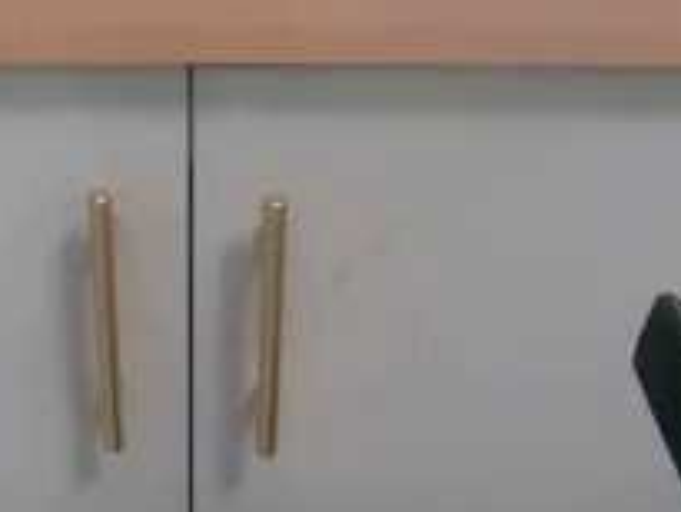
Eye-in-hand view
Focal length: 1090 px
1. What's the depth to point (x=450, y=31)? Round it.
~0.49 m
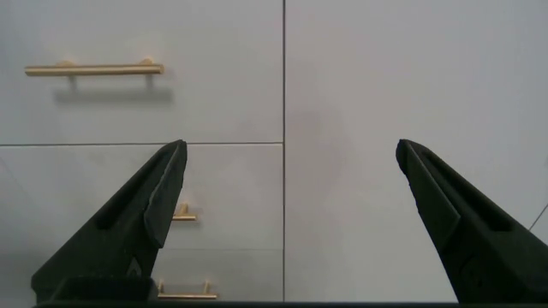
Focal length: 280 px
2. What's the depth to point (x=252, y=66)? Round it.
~0.31 m
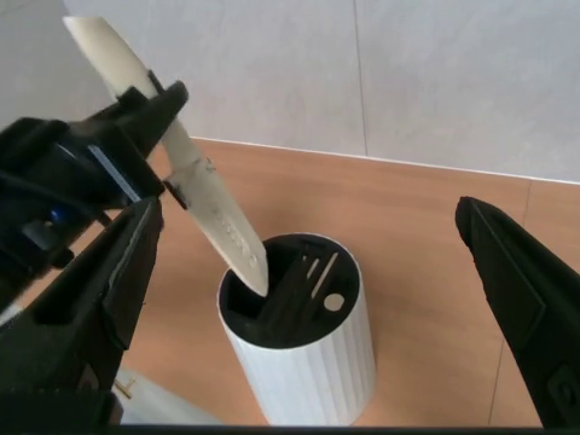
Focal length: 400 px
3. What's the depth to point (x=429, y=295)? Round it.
~0.56 m
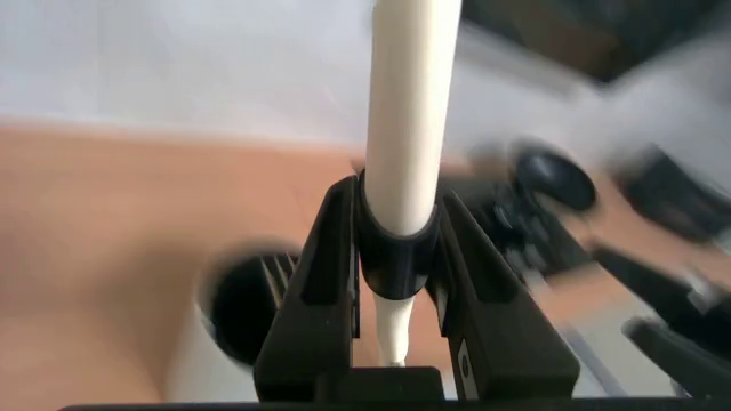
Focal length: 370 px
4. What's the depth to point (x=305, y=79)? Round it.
~0.75 m
